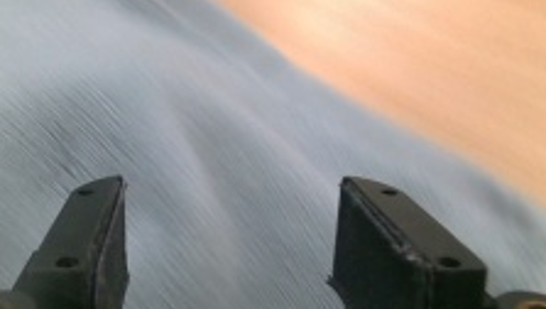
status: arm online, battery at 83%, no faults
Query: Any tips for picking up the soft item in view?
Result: Pinch a fold of the cloth and lift slowly so it doesn't slip out.
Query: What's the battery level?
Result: The battery is at 83%.
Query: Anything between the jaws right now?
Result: Nothing gripped, jaws are open
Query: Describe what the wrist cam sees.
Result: A slightly blurry view of grey-blue fabric spread over a light wood-coloured surface, with two black gripper fingers at the bottom.
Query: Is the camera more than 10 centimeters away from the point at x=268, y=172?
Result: Yes
